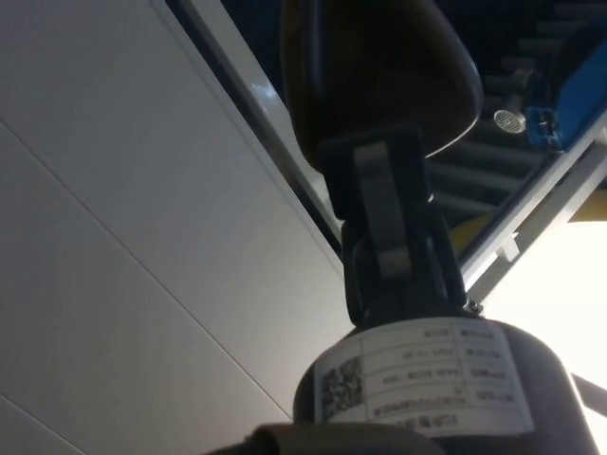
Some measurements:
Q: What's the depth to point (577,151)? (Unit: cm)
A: ~212 cm
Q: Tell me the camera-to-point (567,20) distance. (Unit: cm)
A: ~366 cm
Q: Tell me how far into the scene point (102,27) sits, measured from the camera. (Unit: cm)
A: ~110 cm
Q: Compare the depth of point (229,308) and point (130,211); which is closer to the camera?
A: Point (130,211)
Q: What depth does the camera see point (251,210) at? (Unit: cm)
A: ~147 cm
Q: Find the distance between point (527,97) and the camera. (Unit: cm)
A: ~205 cm
